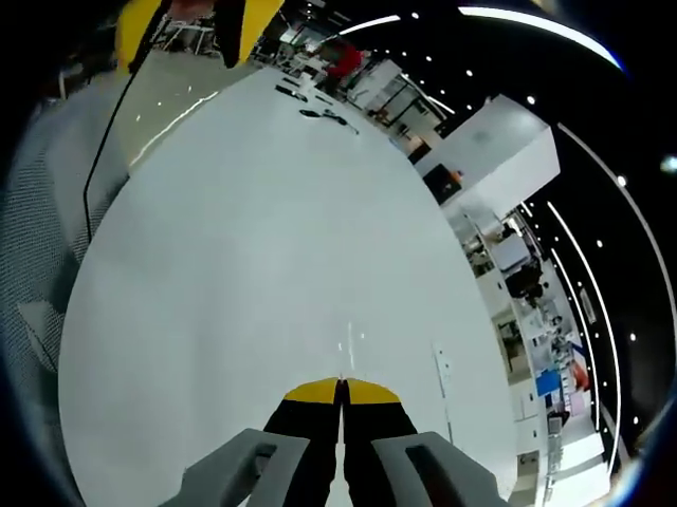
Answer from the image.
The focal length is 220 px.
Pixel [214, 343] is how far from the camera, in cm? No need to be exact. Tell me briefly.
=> In camera coordinates, pixel [214, 343] has a depth of 19 cm.
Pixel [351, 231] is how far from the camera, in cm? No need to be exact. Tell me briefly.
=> In camera coordinates, pixel [351, 231] has a depth of 43 cm.
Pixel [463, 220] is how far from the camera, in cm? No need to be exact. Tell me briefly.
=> In camera coordinates, pixel [463, 220] has a depth of 260 cm.
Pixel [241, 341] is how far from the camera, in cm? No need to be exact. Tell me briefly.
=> In camera coordinates, pixel [241, 341] has a depth of 21 cm.
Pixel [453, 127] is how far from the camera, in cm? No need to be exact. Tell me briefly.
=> In camera coordinates, pixel [453, 127] has a depth of 251 cm.
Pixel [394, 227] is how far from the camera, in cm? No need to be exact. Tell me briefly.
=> In camera coordinates, pixel [394, 227] has a depth of 57 cm.
